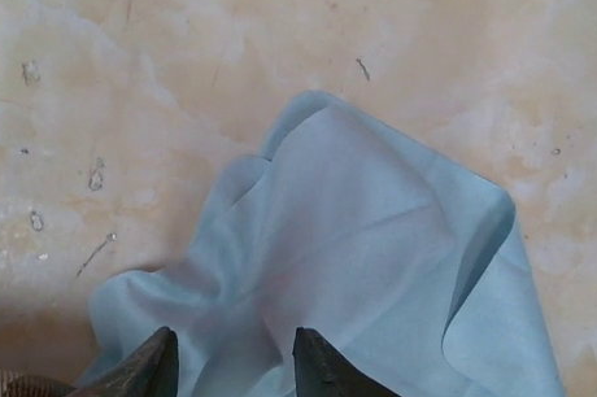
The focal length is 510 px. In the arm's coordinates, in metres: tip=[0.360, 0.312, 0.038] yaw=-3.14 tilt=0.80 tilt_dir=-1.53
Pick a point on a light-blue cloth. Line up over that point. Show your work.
Light-blue cloth: at (351, 234)
Where the gripper would land: (241, 325)
Gap right in the image ≈ 0.035 m
Gap up in the image ≈ 0.030 m
Image right, in the arm's axes = (cos(yaw), sin(yaw)) = (cos(-3.14), sin(-3.14)) = (-1.000, -0.002)
Image up, in the arm's axes = (-sin(yaw), cos(yaw)) = (0.002, -1.000)
Move = gap right × image right + gap up × image up = 0.035 × (-1.000, -0.002) + 0.030 × (0.002, -1.000) = (-0.035, -0.030) m
New position = tip + move = (0.360, 0.312) + (-0.035, -0.030) = (0.325, 0.282) m
Distance to move = √((-0.035)² + (-0.030)²) = 0.046 m
Lined up before moving (within 0.02 m)? 0.046 ≥ 0.02, so no
